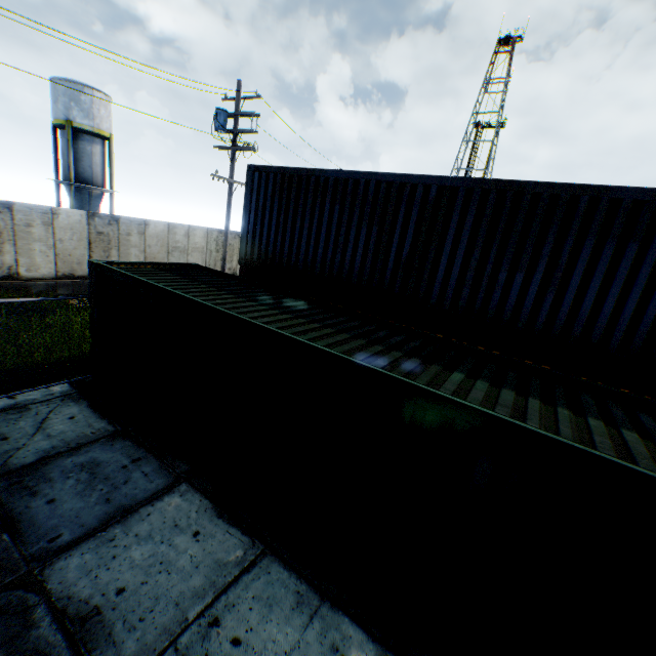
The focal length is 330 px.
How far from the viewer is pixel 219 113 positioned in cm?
1353

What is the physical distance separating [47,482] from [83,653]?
2.79 meters

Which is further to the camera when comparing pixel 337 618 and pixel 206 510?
pixel 206 510

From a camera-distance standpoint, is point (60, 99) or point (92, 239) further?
point (60, 99)

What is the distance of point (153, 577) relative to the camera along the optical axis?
4070mm

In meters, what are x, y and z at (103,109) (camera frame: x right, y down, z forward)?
(-18.93, -18.41, 27.59)

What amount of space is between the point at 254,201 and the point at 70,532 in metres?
8.69

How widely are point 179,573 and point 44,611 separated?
4.40ft

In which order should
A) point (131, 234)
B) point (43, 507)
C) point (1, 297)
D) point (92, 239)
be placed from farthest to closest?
point (131, 234) > point (92, 239) > point (1, 297) > point (43, 507)

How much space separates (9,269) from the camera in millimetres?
12570

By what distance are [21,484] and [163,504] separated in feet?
7.11

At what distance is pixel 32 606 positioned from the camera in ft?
11.8

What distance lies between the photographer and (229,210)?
48.7ft

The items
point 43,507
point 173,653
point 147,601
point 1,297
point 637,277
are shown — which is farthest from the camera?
point 1,297

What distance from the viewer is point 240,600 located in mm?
3994

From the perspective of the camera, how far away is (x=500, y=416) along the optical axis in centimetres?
316

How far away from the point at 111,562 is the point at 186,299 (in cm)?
373

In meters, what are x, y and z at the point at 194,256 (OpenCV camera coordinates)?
(-7.75, -4.13, 19.00)

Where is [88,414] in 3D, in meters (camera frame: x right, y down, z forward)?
(-5.00, 1.81, 6.85)

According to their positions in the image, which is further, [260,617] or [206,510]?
[206,510]

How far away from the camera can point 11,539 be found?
4219 millimetres

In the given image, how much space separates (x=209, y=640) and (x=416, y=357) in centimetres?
414

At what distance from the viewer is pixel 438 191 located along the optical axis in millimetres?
7109
